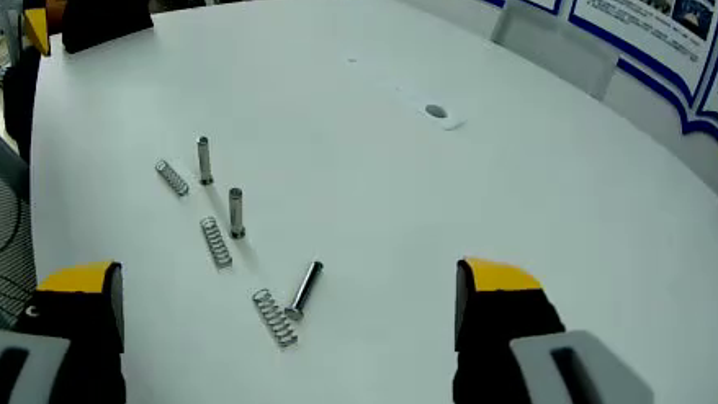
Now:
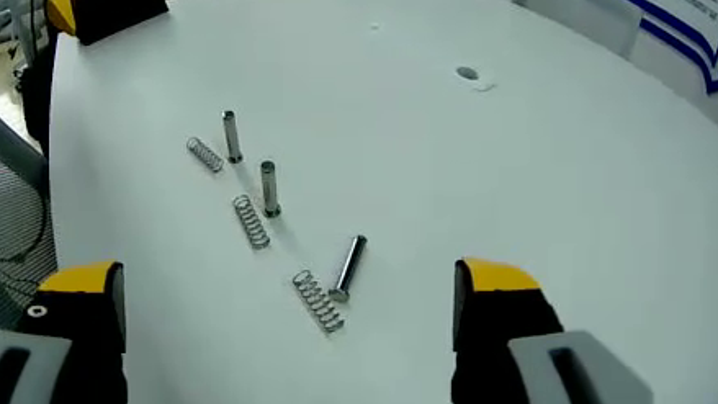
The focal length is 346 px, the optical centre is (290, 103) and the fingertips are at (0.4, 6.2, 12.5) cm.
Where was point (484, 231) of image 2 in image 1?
[438, 261]
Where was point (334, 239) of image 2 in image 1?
[293, 262]
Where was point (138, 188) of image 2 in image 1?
[111, 203]
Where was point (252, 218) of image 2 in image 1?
[217, 238]
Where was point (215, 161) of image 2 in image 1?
[180, 184]
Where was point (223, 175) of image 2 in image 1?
[190, 198]
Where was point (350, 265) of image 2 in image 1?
[306, 287]
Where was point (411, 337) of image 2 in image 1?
[360, 355]
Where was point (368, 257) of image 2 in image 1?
[323, 281]
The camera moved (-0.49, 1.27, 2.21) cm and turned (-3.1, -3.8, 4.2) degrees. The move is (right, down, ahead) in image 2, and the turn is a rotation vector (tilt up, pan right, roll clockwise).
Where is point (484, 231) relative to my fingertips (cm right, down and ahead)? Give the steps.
Match in image 1: (438, 261)
Lens distortion: too large to triangulate
Estimated depth ≈ 26.7 cm
Right of the camera ≈ 17.9 cm
Down from the camera ≈ 11.8 cm
From the fingertips = (right, down, depth) − fingertips = (17.9, 11.8, 26.7) − (0.4, 6.2, 12.5) = (17.5, 5.6, 14.2) cm
Would the fingertips close on that exact spot? no
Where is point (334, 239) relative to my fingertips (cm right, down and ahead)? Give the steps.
Match in image 1: (293, 262)
Lens distortion: small
With the camera's turn undone = (293, 262) rotated by (3.1, 3.8, -4.2) degrees = (326, 239)
Disparity in x = 326 − 334 = -8 px, too small to triangulate
Estimated depth ≈ 27.4 cm
Right of the camera ≈ 3.7 cm
Down from the camera ≈ 11.4 cm
From the fingertips = (right, down, depth) − fingertips = (3.7, 11.4, 27.4) − (0.4, 6.2, 12.5) = (3.3, 5.2, 14.9) cm
Would the fingertips close on that exact spot? no
